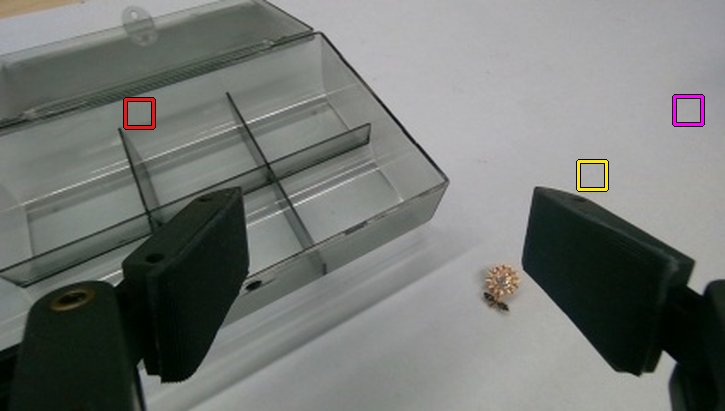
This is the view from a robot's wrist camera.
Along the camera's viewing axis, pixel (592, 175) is 223 mm out.
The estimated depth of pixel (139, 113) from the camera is 197 mm.
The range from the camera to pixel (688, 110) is 261 mm.
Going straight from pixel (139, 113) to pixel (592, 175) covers 262 mm.
